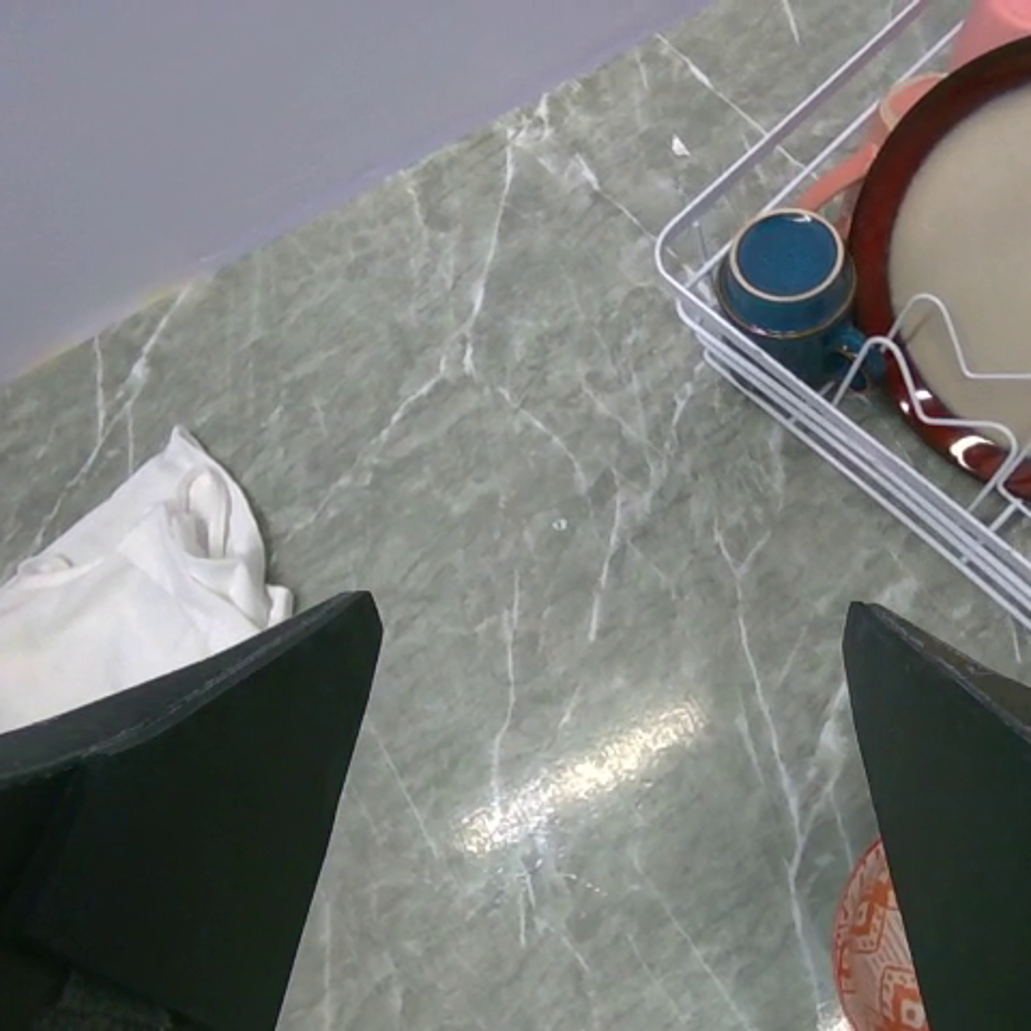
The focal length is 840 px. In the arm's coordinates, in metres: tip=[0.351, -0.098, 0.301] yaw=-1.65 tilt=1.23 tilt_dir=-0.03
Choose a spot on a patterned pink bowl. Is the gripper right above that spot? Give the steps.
Patterned pink bowl: at (875, 978)
Going straight down, the gripper lands at: (704, 751)
Gap right in the image: about 0.074 m
Gap up in the image: about -0.096 m
Image right, in the arm's axes = (cos(yaw), sin(yaw)) = (cos(-1.65), sin(-1.65)) = (-0.079, -0.997)
Image up, in the arm's axes = (-sin(yaw), cos(yaw)) = (0.997, -0.079)
Move = gap right * image right + gap up * image up = 0.074 * (-0.079, -0.997) + (-0.096) * (0.997, -0.079) = (-0.102, -0.066) m
New position = tip + move = (0.351, -0.098) + (-0.102, -0.066) = (0.249, -0.164) m
Distance to move = sqrt((-0.102)^2 + (-0.066)^2) = 0.121 m
Lined up (within 0.02 m)? 0.121 >= 0.02, so no
